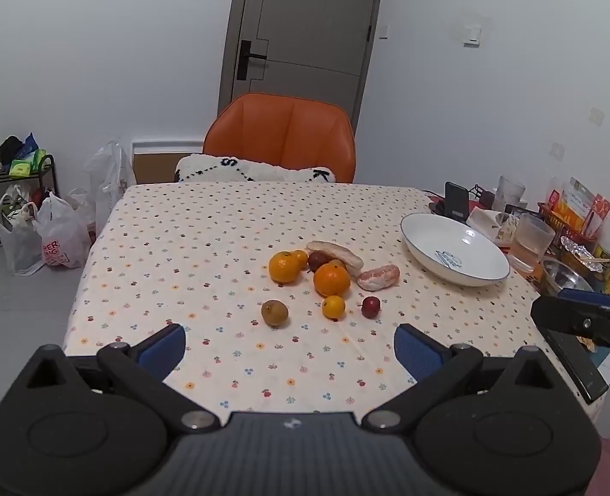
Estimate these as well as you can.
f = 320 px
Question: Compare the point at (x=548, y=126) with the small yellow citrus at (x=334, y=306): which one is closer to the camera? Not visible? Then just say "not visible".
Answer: The small yellow citrus at (x=334, y=306)

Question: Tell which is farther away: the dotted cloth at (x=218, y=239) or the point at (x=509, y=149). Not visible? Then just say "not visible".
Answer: The point at (x=509, y=149)

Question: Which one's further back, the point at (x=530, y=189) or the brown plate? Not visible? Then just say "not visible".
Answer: not visible

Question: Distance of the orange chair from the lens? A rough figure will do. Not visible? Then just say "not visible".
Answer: Approximately 0.97 metres

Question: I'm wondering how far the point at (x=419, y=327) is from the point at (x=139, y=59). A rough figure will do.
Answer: Approximately 1.77 metres

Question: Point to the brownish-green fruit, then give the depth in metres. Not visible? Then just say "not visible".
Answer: (x=275, y=313), 0.31 metres

